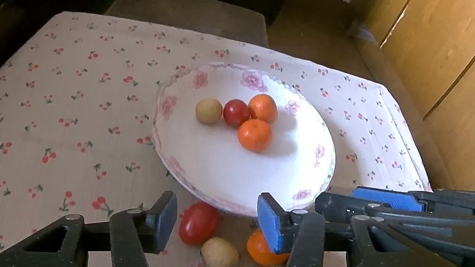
**Would the tan round fruit near [208, 110] turn out too wide for fingers spreading to 4 cm? Answer in JSON.**
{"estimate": false}

**width of the small red tomato near [200, 223] less than 1 cm? Answer in JSON.**
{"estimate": false}

**For the small red tomato near [200, 223] to reach the white flowered plate near [206, 158], which vertical direction in the image does it need to move? Answer in JSON.**
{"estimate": "up"}

**in the photo, does the tan round fruit near [208, 110] have to go down or up to get to the small red tomato near [200, 223]? Answer in JSON.**
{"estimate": "down"}

